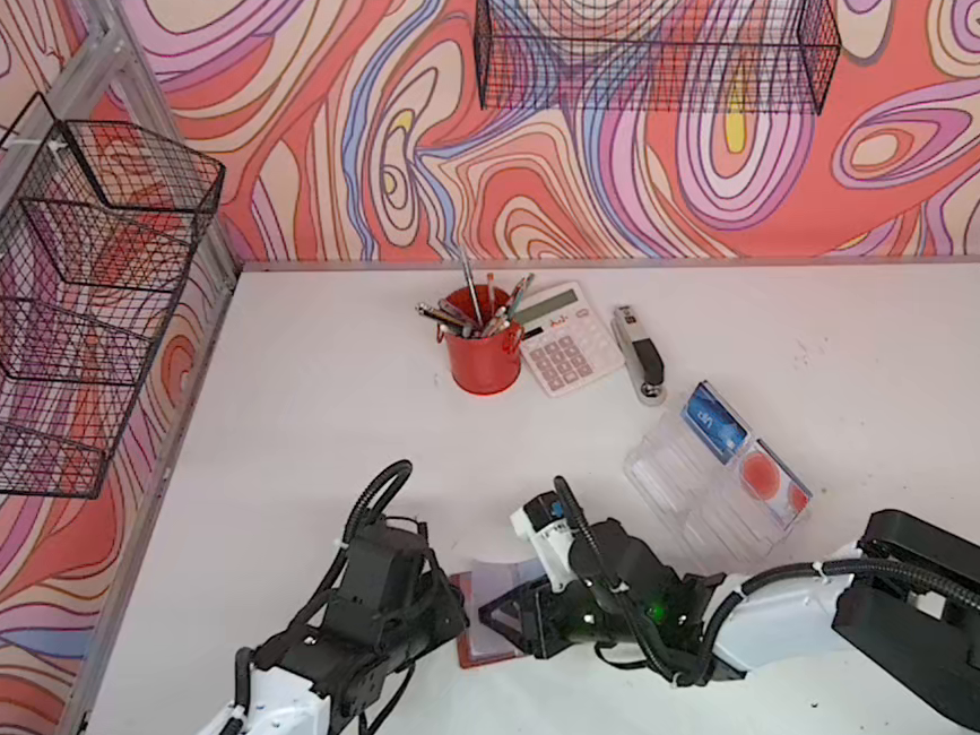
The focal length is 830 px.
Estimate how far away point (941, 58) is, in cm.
104.7
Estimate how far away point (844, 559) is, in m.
0.57
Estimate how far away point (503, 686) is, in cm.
85.3
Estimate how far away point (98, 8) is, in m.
0.93
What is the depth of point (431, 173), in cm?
116.1
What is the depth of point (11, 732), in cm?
80.1
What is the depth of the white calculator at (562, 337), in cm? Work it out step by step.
Real span ~ 16.0 cm
Opposite edges: (537, 286), (588, 388)
Span in pixels = sqrt((588 - 537)**2 + (388 - 286)**2) = 114 px
Depth = focal length * real span / span in pixels = 830 * 16.0 / 114 = 116.5 cm
